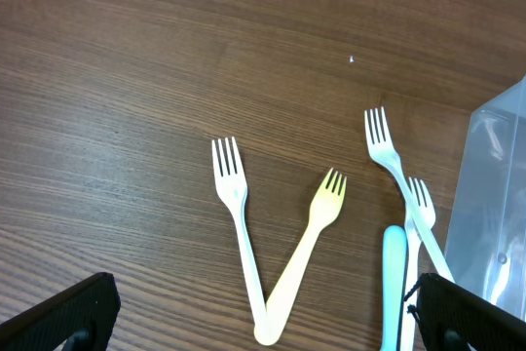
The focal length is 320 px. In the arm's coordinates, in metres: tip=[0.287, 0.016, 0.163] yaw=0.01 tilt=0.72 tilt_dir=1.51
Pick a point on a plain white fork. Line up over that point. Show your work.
Plain white fork: pixel (240, 224)
Where the gripper would land: (253, 270)
Error right in the picture: about -0.013 m
Error up in the picture: about 0.036 m
Picture right, in the arm's axes = (cos(yaw), sin(yaw)) = (cos(0.01), sin(0.01)) = (1.000, 0.010)
Picture up, in the arm's axes = (-sin(yaw), cos(yaw)) = (-0.010, 1.000)
Move = error right * picture right + error up * picture up = -0.013 * (1.000, 0.010) + 0.036 * (-0.010, 1.000) = (-0.013, 0.036) m
New position = tip + move = (0.287, 0.016) + (-0.013, 0.036) = (0.274, 0.052) m
Length of the move = sqrt((-0.013)^2 + 0.036^2) = 0.038 m
Lined up before moving (within 0.02 m)? 0.038 >= 0.02, so no
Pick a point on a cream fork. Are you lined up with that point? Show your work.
Cream fork: pixel (304, 243)
Where the gripper would land: (253, 270)
Error right in the picture: about 0.042 m
Error up in the picture: about 0.023 m
Picture right, in the arm's axes = (cos(yaw), sin(yaw)) = (cos(0.01), sin(0.01)) = (1.000, 0.010)
Picture up, in the arm's axes = (-sin(yaw), cos(yaw)) = (-0.010, 1.000)
Move = error right * picture right + error up * picture up = 0.042 * (1.000, 0.010) + 0.023 * (-0.010, 1.000) = (0.042, 0.023) m
New position = tip + move = (0.287, 0.016) + (0.042, 0.023) = (0.329, 0.039) m
Length of the move = sqrt(0.042^2 + 0.023^2) = 0.048 m
Lined up (within 0.02 m)? 0.048 >= 0.02, so no
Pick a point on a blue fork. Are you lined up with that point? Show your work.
Blue fork: pixel (393, 283)
Where the gripper would land: (253, 270)
Error right in the picture: about 0.119 m
Error up in the picture: about -0.010 m
Picture right, in the arm's axes = (cos(yaw), sin(yaw)) = (cos(0.01), sin(0.01)) = (1.000, 0.010)
Picture up, in the arm's axes = (-sin(yaw), cos(yaw)) = (-0.010, 1.000)
Move = error right * picture right + error up * picture up = 0.119 * (1.000, 0.010) + (-0.010) * (-0.010, 1.000) = (0.119, -0.009) m
New position = tip + move = (0.287, 0.016) + (0.119, -0.009) = (0.406, 0.007) m
Length of the move = sqrt(0.119^2 + (-0.009)^2) = 0.119 m
Lined up (within 0.02 m)? 0.119 >= 0.02, so no
